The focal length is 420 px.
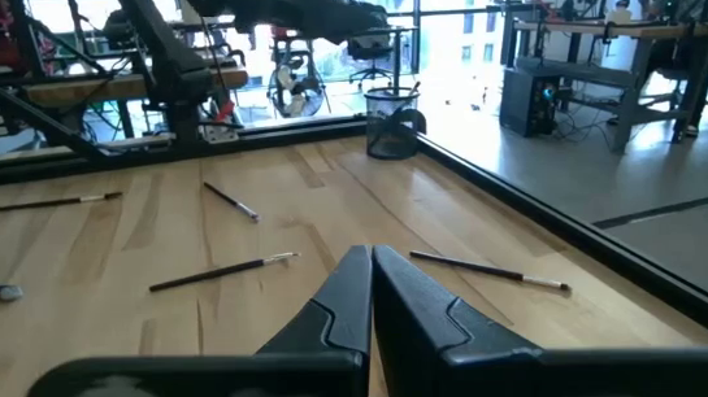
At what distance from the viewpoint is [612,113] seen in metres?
3.389

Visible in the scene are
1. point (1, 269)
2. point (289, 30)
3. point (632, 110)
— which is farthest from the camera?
point (632, 110)

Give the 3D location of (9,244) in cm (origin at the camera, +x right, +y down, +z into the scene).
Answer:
(-38.3, 5.1, 45.1)

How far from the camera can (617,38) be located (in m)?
2.979

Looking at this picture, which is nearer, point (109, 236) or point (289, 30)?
point (109, 236)

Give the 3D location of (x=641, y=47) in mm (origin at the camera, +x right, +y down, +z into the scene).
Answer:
(1866, -985, 2802)

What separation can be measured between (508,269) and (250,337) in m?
0.238

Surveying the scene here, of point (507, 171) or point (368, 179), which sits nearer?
point (368, 179)

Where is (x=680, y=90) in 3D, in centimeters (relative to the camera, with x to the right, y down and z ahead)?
(240.4, -80.1, 319.0)

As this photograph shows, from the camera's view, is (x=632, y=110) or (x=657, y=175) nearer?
(x=657, y=175)

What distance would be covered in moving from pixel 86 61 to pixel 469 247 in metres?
1.787

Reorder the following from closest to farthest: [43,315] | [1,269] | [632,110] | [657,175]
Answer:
[43,315]
[1,269]
[657,175]
[632,110]

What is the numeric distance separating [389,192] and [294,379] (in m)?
0.523

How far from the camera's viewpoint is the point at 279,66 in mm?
3700

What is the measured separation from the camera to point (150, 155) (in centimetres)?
67.3

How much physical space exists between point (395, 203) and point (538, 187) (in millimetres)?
2272

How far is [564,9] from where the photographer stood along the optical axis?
137.86 inches

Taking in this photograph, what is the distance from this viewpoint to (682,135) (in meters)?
3.190

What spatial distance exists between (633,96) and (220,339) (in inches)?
131.14

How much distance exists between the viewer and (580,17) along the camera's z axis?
134.36 inches

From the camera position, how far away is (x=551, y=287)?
371 mm

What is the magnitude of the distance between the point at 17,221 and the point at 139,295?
270 millimetres

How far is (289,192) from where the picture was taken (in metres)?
0.563
